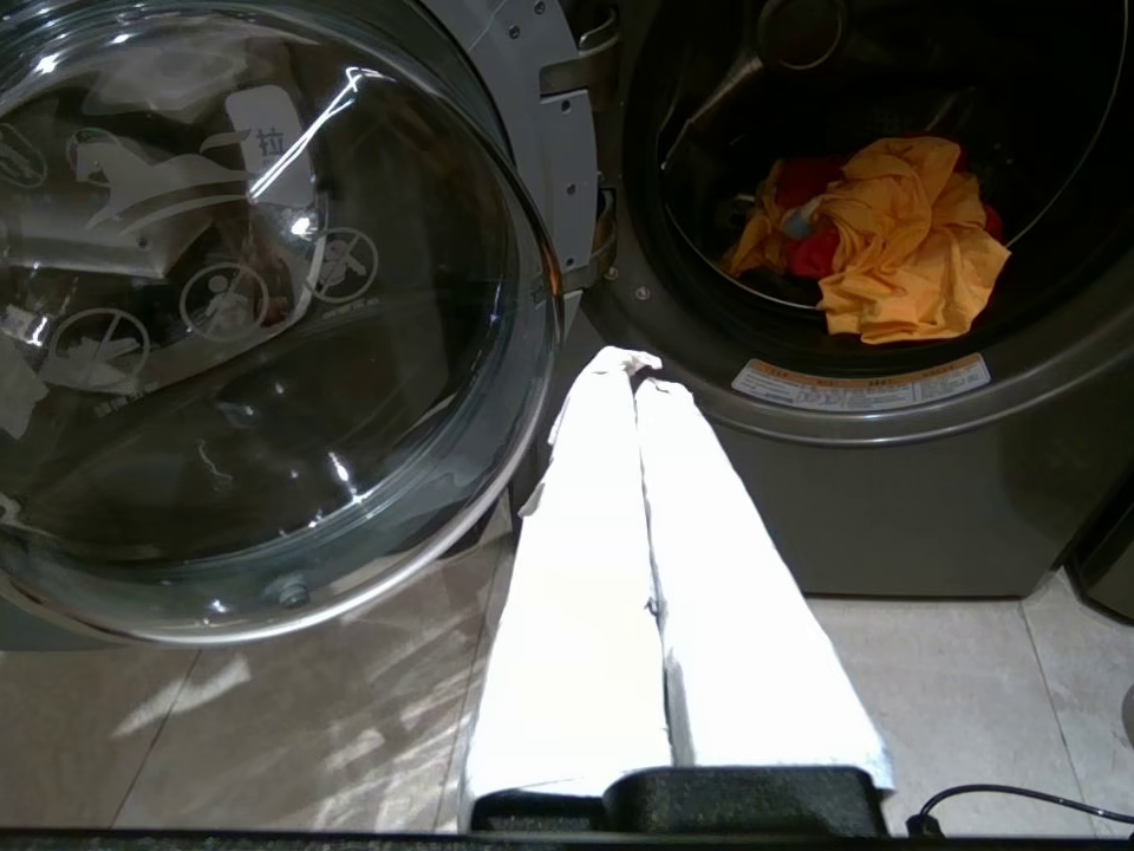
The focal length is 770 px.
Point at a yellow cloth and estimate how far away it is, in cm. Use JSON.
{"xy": [920, 258], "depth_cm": 76.2}
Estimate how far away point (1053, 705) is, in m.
0.87
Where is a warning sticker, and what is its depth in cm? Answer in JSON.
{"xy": [768, 382], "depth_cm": 77.2}
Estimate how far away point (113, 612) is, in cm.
38.8
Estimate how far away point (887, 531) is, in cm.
87.0
